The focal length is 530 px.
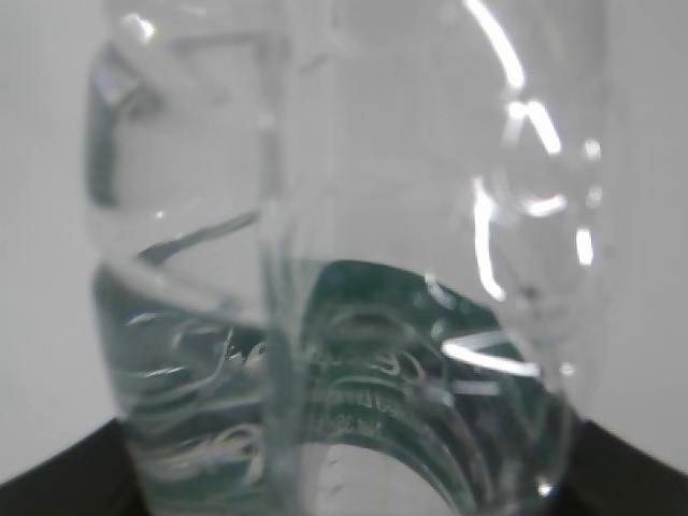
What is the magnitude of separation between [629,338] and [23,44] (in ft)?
1.348

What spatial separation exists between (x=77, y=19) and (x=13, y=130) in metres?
0.101

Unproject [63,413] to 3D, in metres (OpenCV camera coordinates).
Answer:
(-0.213, 0.132, 0.401)

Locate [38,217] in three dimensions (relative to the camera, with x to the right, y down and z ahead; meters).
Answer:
(-0.213, -0.014, 0.368)

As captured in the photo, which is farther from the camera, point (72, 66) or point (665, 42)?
point (72, 66)

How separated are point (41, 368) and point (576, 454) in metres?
0.386

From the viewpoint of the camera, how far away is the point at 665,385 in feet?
0.876

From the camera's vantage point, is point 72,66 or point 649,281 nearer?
point 649,281

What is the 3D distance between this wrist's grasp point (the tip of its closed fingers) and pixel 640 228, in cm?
22.2

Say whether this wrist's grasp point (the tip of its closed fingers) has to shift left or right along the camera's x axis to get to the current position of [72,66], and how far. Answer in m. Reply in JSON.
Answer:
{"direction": "left", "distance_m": 0.198}

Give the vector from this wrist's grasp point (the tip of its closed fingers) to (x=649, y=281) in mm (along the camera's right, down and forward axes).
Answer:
(157, -3, 152)

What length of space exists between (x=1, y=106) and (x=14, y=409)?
18.8cm

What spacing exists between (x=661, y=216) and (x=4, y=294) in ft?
1.240

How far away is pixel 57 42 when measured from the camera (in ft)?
1.255

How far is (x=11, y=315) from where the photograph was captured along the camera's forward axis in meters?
0.333

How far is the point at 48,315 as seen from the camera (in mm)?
381

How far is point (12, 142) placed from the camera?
33.8 centimetres

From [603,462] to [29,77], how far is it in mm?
406

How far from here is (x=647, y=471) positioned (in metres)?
0.068

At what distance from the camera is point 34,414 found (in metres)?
0.359

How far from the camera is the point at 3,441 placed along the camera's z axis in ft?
1.055

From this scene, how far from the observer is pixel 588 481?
0.065 metres

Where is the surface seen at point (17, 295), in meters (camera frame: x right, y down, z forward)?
(-0.210, 0.037, 0.340)
